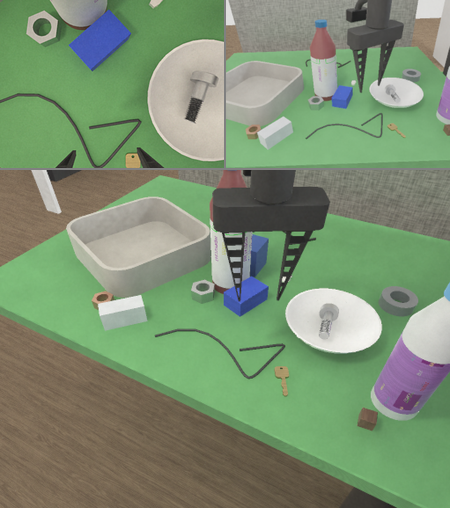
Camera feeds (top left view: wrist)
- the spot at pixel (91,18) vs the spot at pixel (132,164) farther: the spot at pixel (132,164)
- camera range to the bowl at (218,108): 24.1 centimeters
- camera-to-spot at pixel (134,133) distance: 24.0 centimeters
